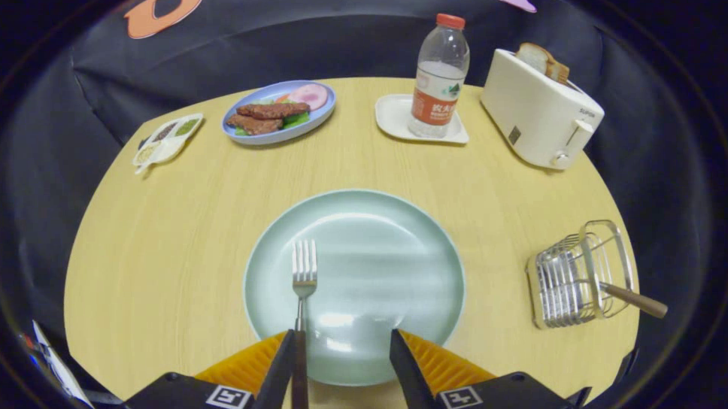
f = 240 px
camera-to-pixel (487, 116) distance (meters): 0.405
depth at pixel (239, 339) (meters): 0.176
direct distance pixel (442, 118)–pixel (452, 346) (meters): 0.315
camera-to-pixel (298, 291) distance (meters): 0.205
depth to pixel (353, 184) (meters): 0.295
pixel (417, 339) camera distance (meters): 0.123
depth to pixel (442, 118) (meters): 0.305
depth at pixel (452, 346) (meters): 0.179
